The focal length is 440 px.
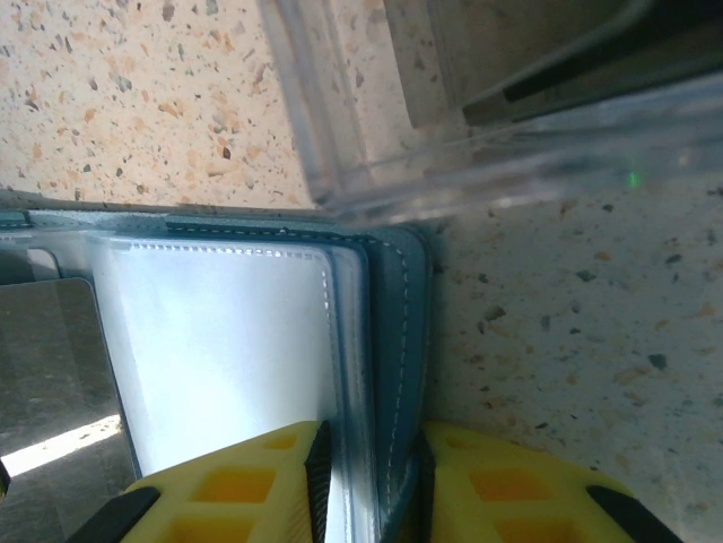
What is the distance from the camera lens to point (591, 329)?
0.236 feet

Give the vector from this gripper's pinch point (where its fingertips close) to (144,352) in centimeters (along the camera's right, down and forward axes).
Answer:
(-5.3, -1.7, 1.0)

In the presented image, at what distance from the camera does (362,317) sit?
0.250 ft

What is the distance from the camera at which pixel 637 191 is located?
0.208 feet

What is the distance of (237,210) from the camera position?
0.090 meters

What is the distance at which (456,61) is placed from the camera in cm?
6.6

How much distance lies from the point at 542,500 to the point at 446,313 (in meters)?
0.033

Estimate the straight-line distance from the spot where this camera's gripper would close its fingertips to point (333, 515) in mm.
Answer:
19

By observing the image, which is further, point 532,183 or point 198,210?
point 198,210

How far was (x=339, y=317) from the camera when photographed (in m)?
0.078

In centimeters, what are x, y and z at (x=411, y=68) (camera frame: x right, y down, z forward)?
(0.8, -3.2, 6.9)

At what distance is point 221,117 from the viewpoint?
84 mm

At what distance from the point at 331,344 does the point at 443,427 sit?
0.088 feet

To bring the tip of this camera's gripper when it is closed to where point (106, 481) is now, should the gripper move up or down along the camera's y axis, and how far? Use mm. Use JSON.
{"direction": "down", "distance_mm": 21}

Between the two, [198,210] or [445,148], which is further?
[198,210]

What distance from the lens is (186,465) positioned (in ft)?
0.231

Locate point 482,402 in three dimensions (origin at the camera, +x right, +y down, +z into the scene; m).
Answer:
(0.023, 0.024, 0.084)

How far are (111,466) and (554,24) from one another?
0.140m

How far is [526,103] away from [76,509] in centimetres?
13.9

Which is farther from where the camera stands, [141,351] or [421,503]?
[141,351]

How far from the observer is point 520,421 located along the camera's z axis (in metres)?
0.082

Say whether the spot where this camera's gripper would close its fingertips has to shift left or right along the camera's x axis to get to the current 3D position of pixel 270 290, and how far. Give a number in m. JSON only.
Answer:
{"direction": "left", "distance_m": 0.019}

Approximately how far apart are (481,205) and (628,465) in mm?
53

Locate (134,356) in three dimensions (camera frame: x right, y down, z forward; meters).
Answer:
(-0.055, 0.019, 0.105)

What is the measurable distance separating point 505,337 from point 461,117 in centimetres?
3.8
